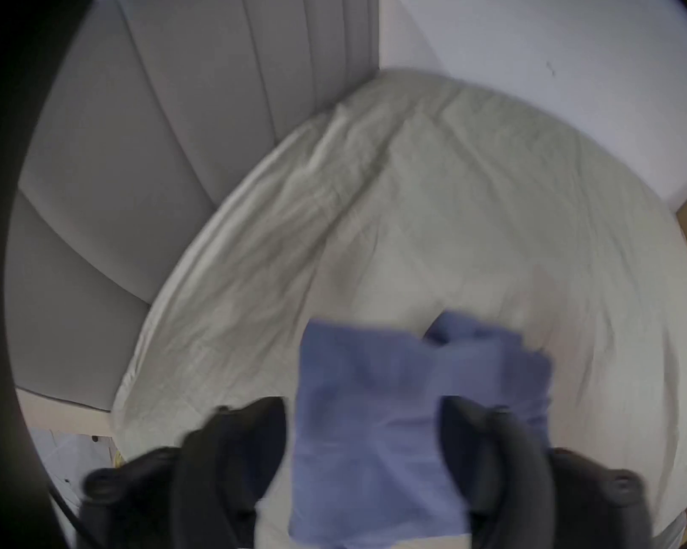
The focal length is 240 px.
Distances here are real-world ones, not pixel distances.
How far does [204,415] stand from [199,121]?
1.103 ft

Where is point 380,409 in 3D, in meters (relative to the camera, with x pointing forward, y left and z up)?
(0.178, -0.029, -0.112)

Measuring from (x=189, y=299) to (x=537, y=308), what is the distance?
16.14 inches

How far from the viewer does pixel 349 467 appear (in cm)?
15.9

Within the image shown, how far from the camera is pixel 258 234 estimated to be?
0.289 m

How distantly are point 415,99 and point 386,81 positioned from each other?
180 mm

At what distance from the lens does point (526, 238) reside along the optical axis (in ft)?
0.833

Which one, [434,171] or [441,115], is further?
[441,115]

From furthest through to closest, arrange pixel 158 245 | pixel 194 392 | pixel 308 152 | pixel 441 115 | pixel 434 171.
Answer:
pixel 441 115, pixel 308 152, pixel 434 171, pixel 158 245, pixel 194 392

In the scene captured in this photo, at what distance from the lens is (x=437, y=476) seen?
0.146m

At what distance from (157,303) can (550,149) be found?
79.4 cm

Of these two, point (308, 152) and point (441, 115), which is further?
point (441, 115)

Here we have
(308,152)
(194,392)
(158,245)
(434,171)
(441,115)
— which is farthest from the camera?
(441,115)

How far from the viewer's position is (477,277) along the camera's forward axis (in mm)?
235

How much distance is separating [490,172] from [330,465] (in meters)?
0.439

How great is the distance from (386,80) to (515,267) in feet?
2.143

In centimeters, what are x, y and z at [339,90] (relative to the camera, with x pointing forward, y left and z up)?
(47.2, 2.0, 44.5)

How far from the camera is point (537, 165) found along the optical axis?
330 mm

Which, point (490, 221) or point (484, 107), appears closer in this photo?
point (490, 221)

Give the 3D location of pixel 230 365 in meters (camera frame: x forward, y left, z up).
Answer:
(0.215, 0.116, -0.090)

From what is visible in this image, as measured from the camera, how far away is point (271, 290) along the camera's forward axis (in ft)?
0.820

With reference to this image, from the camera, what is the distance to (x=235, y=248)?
0.929ft

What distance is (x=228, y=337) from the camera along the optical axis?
229 mm
